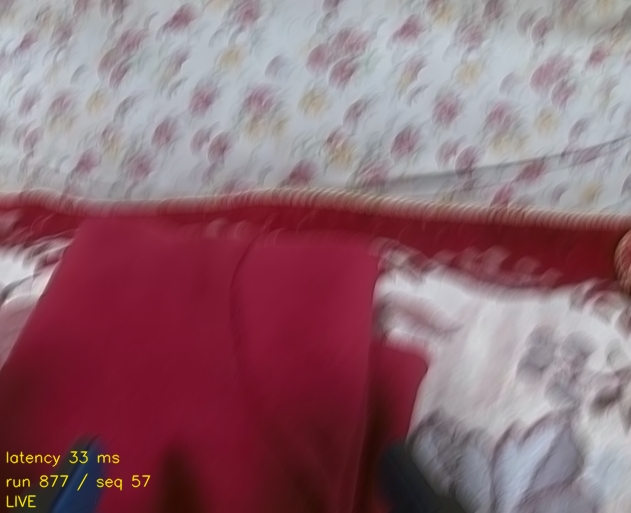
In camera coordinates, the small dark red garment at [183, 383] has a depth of 15.8 cm.
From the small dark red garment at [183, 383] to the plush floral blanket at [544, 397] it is 21.5 cm.
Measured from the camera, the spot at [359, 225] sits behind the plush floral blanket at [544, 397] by 18.7 cm.
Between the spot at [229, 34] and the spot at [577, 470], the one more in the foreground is the spot at [577, 470].
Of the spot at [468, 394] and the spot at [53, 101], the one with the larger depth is the spot at [53, 101].
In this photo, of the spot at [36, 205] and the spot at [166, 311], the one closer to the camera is the spot at [166, 311].
